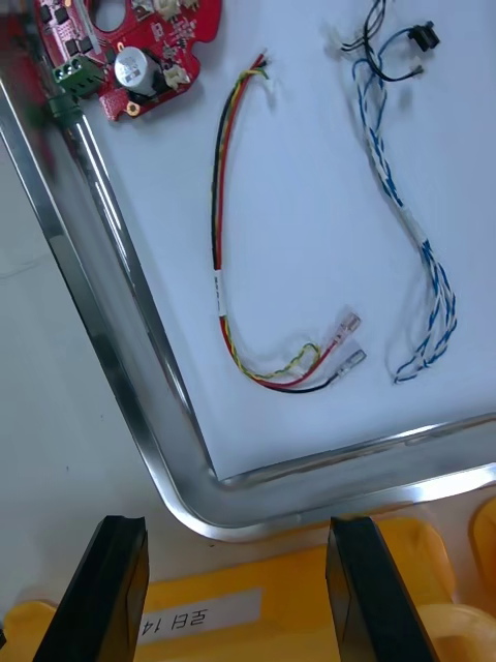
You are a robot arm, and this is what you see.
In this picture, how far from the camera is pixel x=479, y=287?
0.194 m

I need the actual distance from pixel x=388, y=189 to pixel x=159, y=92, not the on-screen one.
0.113 m

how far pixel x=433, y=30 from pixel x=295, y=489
0.223 m

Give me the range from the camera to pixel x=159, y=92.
0.182 m

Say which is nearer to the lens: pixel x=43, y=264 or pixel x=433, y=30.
pixel x=433, y=30

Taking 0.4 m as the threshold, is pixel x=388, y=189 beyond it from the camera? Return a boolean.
false

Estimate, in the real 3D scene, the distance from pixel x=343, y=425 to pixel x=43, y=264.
0.185 m

